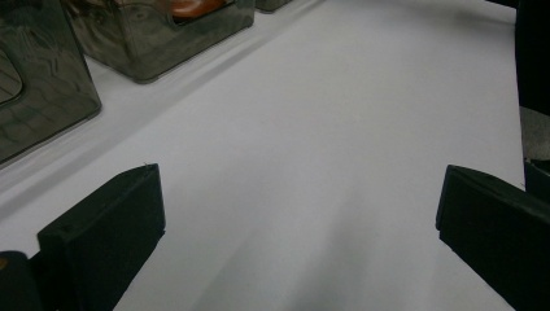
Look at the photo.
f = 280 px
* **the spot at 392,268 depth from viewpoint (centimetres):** 14.0
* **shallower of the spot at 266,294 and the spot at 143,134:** spot at 266,294
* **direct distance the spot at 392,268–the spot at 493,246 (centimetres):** 8.1
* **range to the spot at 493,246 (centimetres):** 6.7
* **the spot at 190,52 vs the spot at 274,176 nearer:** spot at 274,176
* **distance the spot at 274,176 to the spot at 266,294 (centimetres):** 6.6
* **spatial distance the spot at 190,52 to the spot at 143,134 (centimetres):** 9.0
